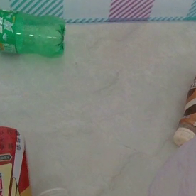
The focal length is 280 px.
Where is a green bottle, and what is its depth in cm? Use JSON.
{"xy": [16, 32], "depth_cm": 39.9}
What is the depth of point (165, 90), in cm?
47.9
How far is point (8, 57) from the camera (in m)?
0.437
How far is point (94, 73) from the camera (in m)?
0.462
